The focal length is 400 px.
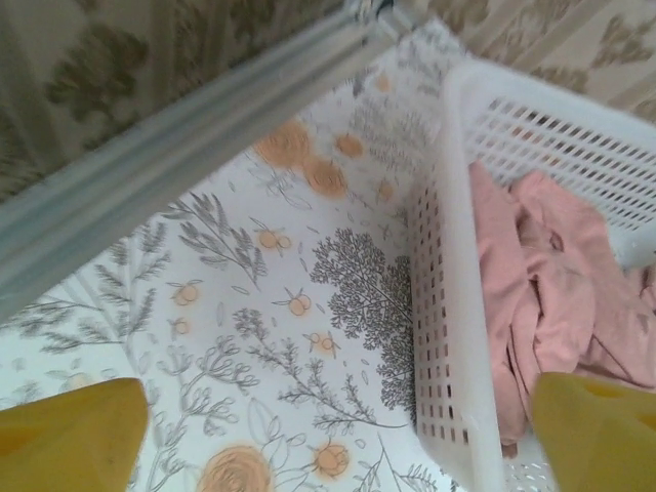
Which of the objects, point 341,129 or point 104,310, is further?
point 341,129

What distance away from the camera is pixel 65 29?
20.1 centimetres

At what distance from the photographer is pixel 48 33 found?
195 mm

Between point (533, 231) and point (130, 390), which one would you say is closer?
point (130, 390)

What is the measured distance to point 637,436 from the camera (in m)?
0.063

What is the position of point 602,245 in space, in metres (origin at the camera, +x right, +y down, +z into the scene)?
(0.229, -0.001, 0.334)

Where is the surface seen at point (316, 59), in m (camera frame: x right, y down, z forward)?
(-0.013, -0.159, 0.339)

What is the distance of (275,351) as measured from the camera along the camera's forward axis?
24.3cm

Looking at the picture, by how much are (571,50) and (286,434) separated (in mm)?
419

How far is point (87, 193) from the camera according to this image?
240 mm

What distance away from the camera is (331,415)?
243 mm

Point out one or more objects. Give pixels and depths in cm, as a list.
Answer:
- aluminium frame post (206, 144): 28.3 cm
- basket wall (451, 308): 19.6 cm
- pink tee (554, 277): 25.2 cm

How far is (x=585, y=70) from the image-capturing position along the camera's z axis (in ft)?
1.251

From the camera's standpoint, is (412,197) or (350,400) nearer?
(350,400)

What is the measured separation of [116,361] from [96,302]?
0.033 meters

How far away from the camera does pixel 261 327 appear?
0.244 meters

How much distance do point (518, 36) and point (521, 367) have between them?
1.075 feet

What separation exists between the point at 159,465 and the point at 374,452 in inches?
4.88
